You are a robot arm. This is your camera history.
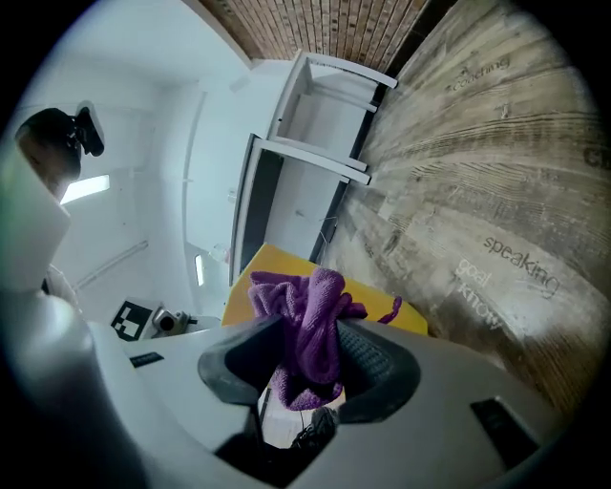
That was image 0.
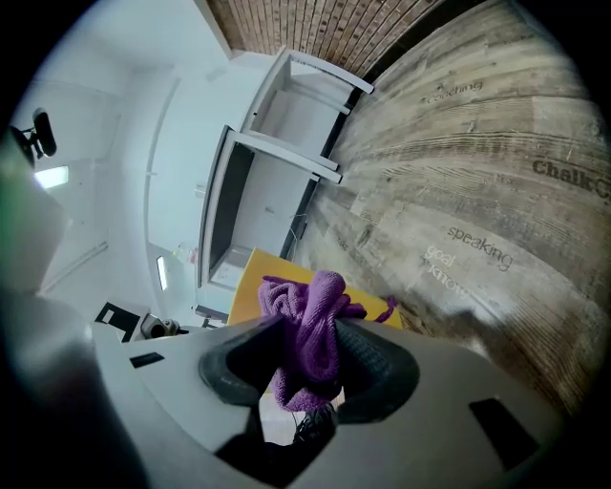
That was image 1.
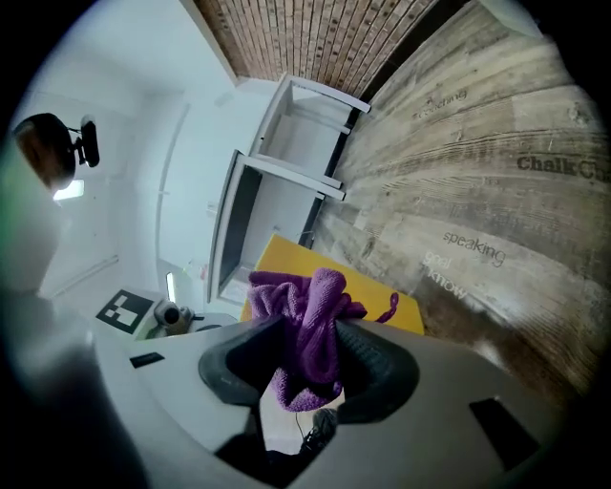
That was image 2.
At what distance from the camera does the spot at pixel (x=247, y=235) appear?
163.1 centimeters.
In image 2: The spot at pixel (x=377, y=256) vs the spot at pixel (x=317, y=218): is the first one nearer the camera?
Yes.
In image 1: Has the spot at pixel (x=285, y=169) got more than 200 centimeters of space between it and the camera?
No.
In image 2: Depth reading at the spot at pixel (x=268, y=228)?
164.3 centimeters.
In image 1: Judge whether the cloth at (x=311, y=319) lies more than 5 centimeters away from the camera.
Yes.
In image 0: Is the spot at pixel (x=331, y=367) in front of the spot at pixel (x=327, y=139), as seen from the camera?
Yes.
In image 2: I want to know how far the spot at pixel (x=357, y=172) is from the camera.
79.7 centimeters.
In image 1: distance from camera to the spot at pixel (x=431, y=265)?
21.5 centimeters.
